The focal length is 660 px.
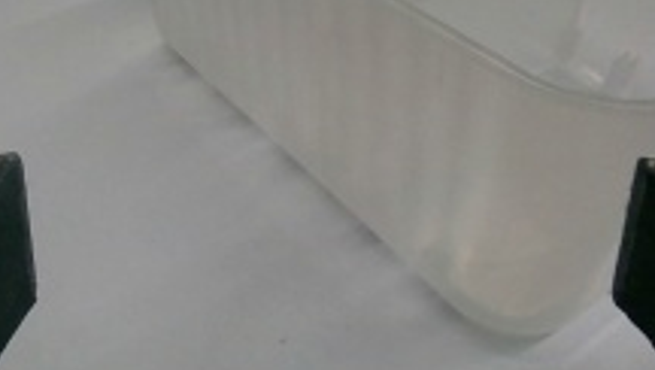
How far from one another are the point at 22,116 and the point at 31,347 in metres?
0.114

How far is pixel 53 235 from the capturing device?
0.719 ft

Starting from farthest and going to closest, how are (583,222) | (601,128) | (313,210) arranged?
(313,210)
(583,222)
(601,128)

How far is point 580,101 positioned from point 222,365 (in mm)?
118

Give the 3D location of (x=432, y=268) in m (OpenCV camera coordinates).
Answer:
(0.029, 0.024, 0.195)

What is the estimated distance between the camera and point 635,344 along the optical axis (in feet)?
0.638

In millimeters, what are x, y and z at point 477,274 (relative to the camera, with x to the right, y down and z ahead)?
(39, 23, 180)

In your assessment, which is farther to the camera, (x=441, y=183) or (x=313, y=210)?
(x=313, y=210)

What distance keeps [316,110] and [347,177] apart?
0.023 m

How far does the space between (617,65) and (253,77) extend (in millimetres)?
143

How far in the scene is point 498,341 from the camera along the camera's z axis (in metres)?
0.195

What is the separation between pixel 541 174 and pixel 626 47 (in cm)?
14.4

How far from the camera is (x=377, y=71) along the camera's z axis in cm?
16.8

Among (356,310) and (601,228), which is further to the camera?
(356,310)

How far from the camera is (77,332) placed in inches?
7.60

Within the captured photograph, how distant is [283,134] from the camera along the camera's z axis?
237 mm

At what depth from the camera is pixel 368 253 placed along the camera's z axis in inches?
8.52

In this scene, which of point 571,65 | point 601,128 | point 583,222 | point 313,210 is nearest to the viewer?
point 601,128

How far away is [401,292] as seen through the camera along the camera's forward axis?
0.676 ft

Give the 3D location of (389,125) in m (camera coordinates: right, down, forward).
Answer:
(0.016, -0.016, 0.177)

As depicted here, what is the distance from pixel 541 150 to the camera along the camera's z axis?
140 millimetres

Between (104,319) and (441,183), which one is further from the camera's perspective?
(104,319)
